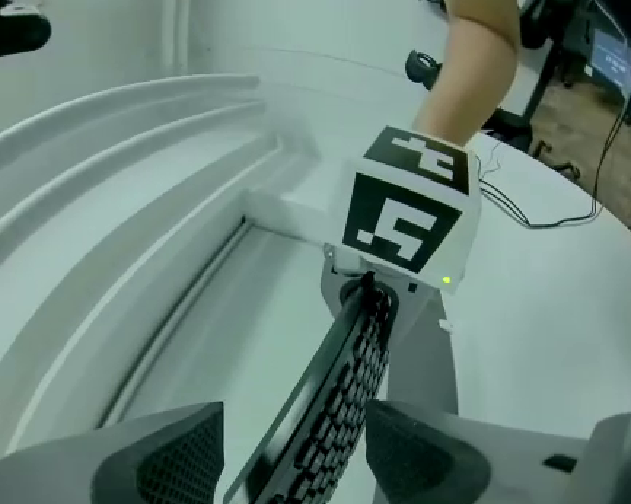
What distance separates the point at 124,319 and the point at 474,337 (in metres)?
1.151

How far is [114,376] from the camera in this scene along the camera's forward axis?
491 mm

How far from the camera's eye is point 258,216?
1.268 meters

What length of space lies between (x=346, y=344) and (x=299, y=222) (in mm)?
1085

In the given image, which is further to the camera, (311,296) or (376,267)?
(311,296)

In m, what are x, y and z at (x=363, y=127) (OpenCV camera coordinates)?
(0.334, -0.868, 1.478)

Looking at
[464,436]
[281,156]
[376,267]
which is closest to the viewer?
[464,436]

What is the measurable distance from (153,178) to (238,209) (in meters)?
0.486

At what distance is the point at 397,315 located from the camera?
19.0 centimetres

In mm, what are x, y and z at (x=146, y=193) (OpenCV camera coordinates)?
(-676, -271, 765)

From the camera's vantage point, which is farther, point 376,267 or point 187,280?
point 187,280

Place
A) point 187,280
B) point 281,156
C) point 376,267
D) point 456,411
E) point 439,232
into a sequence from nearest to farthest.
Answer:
point 439,232, point 376,267, point 456,411, point 187,280, point 281,156

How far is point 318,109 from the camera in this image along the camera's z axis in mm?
1537

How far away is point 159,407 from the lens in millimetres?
519

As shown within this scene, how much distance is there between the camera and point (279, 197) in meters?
1.182

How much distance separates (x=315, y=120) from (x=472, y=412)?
1853mm

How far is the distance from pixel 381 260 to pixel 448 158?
7.0cm

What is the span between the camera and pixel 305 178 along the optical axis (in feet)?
4.600

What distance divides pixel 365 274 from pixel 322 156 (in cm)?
166.2

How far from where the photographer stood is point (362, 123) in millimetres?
1475

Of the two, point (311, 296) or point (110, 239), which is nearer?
point (110, 239)

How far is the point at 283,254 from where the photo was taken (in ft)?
3.885

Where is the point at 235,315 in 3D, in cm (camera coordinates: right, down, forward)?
(-33.6, 25.9, 85.4)
